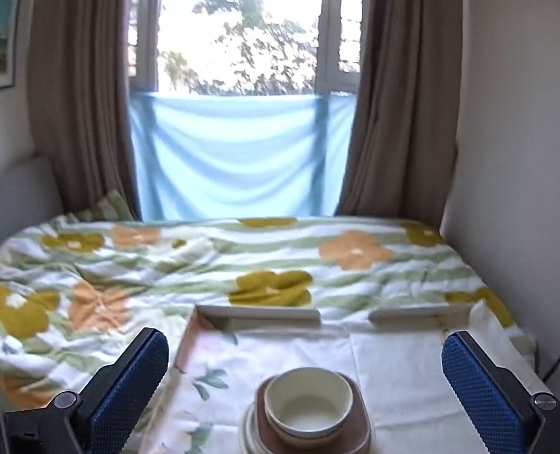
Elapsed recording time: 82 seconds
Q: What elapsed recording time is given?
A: 82 seconds
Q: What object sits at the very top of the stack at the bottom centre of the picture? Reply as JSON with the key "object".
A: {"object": "bowl"}
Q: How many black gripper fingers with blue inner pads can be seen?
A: Two fingers
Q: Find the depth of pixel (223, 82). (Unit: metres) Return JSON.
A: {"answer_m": 1.63}
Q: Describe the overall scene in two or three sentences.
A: A gripper faces a small stack of dishes resting on a pale cloth with a leafy floral print. Behind it is a bed with a striped, flower-patterned cover, set beneath a bright window. Brown curtains hang on both sides of the window, and a light blue cloth covers its lower part.
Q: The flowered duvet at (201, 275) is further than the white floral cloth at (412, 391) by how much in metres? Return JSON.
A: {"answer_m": 0.71}
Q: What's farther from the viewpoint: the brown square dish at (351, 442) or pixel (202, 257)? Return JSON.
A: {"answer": "pixel (202, 257)"}
